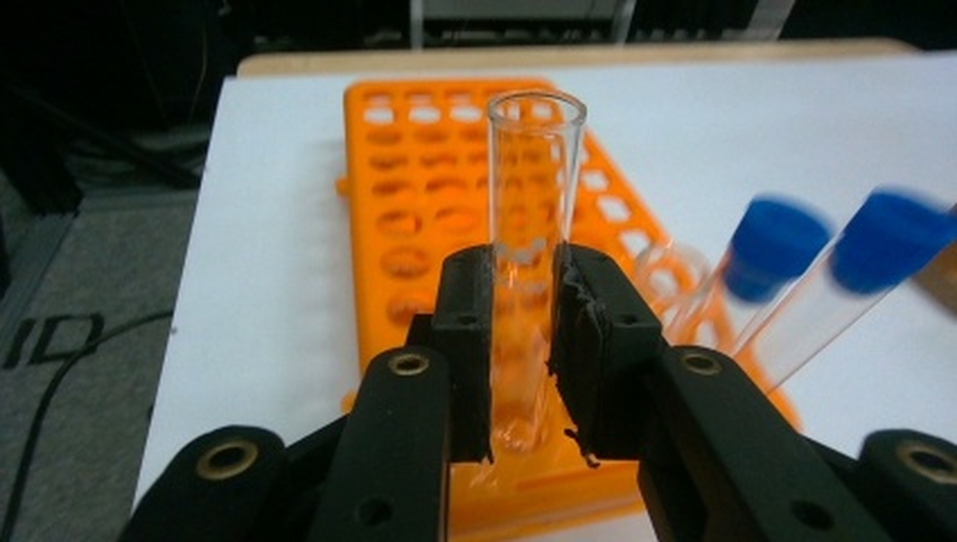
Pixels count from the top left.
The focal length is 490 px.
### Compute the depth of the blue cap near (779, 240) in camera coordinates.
4 inches.

